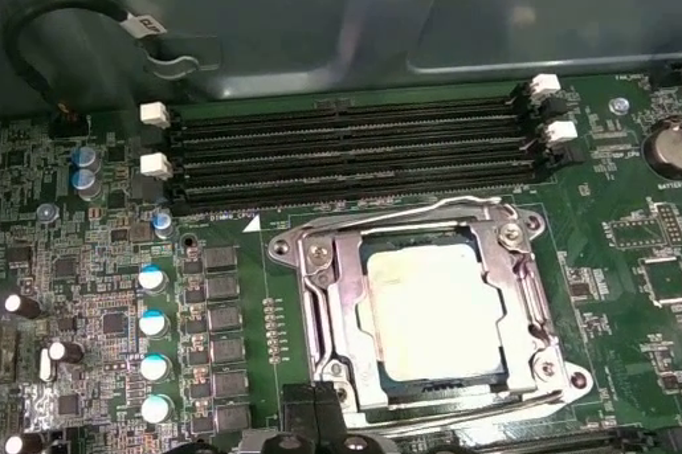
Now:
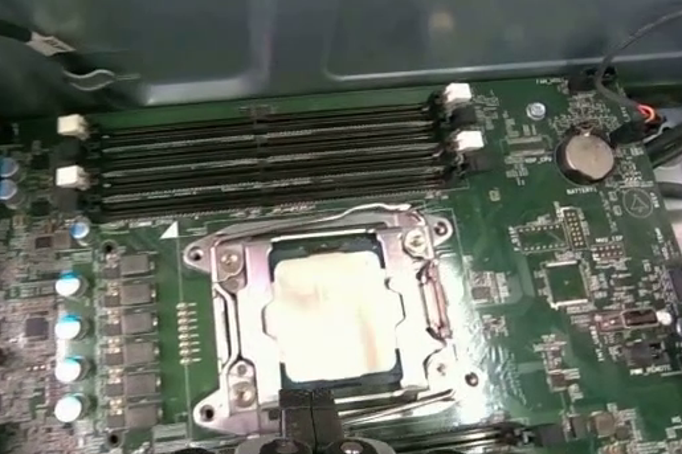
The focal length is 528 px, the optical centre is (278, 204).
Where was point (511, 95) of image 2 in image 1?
[591, 91]
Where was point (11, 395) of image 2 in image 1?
[89, 395]
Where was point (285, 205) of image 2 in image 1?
[370, 199]
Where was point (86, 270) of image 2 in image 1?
[166, 264]
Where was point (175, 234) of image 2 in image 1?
[257, 228]
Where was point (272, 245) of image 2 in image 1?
[362, 238]
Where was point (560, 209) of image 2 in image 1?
[654, 204]
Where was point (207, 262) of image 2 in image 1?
[293, 256]
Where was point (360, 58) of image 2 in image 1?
[446, 49]
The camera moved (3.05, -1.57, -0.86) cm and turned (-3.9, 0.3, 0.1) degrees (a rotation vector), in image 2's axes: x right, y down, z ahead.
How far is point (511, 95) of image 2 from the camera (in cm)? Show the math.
In image 1: (591, 91)
Lens distortion: small
Without the rotation = (591, 91) rotated by (3.9, -0.3, -0.1) degrees = (592, 53)
Shift in x = 592 - 511 = 81 px
Pixels from centre = 592 - 278 = 314 px
Depth = (focal length × move right - pixels from centre × move ahead) / shift = (528 × 3.05 - 314 × (-0.86)) / 81 = (1610.4 - (-270.04)) / 81 = 1880.44 / 81 = 23.2 cm
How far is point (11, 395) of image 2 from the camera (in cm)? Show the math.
In image 1: (89, 395)
Lens distortion: small
Without the rotation = (89, 395) rotated by (3.9, -0.3, -0.1) degrees = (90, 356)
Shift in x = 90 - 11 = 79 px
Pixels from centre = 90 - 278 = -188 px
Depth = (focal length × move right - pixels from centre × move ahead) / shift = (528 × 3.05 - (-188) × (-0.86)) / 79 = (1610.4 - 161.68) / 79 = 1448.72 / 79 = 18.3 cm
